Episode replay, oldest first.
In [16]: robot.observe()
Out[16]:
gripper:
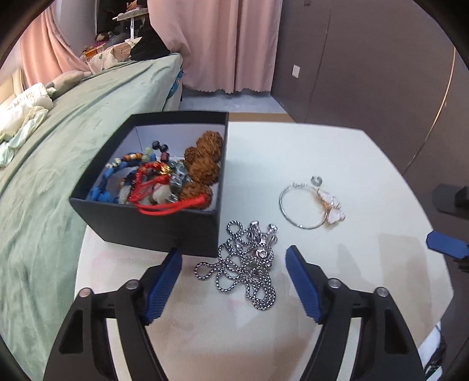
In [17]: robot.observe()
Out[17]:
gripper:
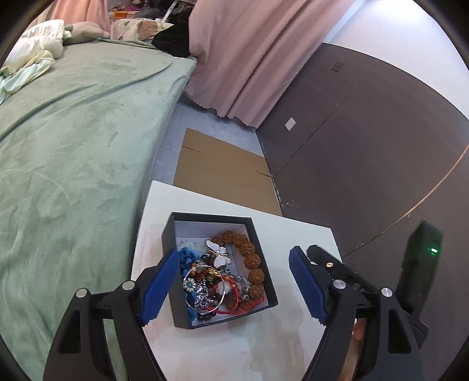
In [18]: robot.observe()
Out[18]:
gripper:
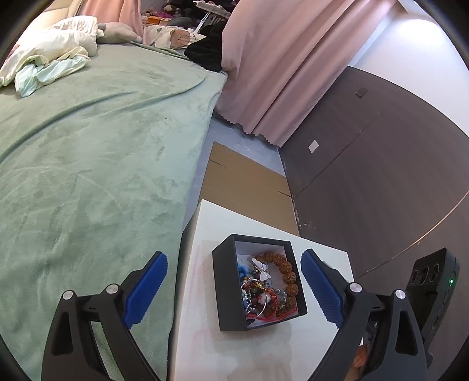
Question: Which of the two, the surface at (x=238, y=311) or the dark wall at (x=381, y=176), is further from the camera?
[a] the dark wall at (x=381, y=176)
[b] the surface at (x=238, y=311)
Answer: a

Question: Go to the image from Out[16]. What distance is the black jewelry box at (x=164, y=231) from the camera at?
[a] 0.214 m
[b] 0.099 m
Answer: b

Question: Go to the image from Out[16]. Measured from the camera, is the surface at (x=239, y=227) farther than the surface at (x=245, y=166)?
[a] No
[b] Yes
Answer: a

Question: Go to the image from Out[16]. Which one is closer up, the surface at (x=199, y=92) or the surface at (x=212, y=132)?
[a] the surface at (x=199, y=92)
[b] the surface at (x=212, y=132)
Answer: b

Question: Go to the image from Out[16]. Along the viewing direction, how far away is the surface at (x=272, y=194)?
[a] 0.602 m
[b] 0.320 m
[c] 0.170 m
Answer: c

